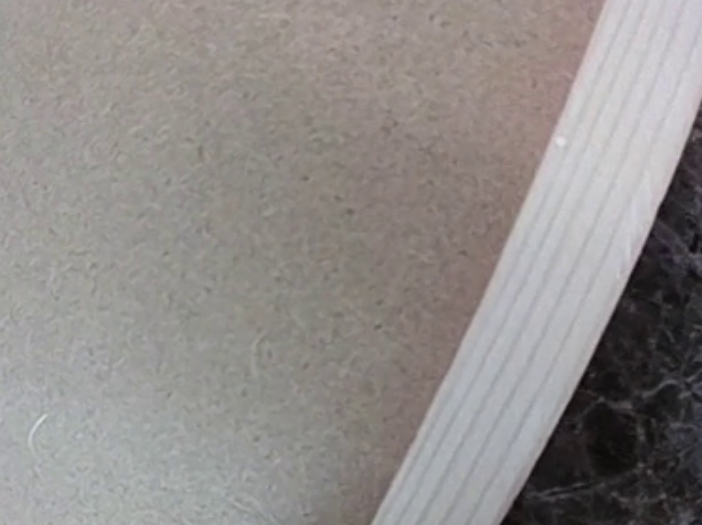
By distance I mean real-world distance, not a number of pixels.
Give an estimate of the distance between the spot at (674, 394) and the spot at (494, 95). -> 5.0 centimetres
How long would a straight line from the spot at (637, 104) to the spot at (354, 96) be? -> 3.9 centimetres
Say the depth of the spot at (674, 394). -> 8.3 centimetres
